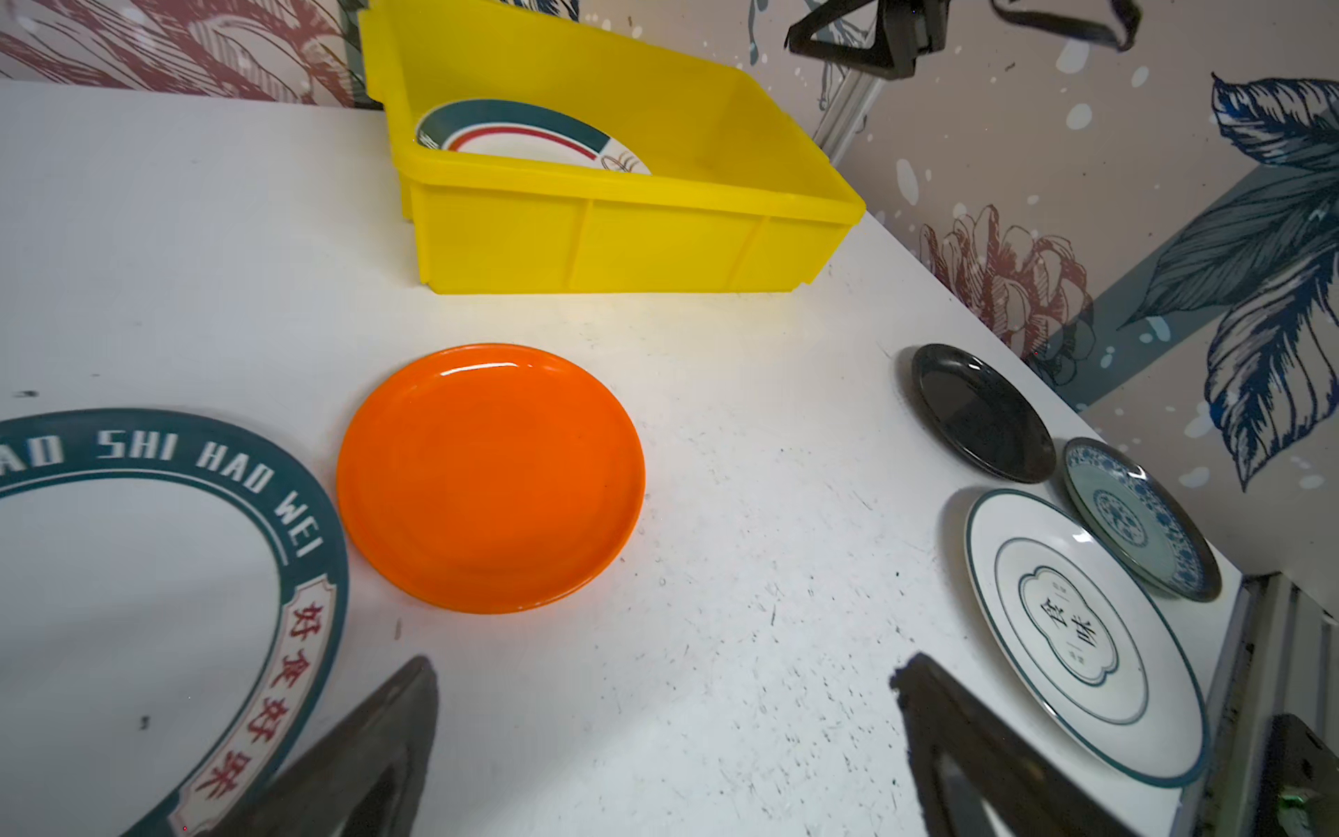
(1) Compared with 80 mm, is the orange plate at pixel 490,480 narrower?
Solution: Nope.
(2) With the orange plate at pixel 490,480 as the goal, is the required motion of the bright yellow rectangular plastic bin at pixel 741,216 to the left or to the right in the image?
Solution: Left.
(3) Up or down in the image: which way must the orange plate at pixel 490,480 move to reach the bright yellow rectangular plastic bin at pixel 741,216?
Solution: Up.
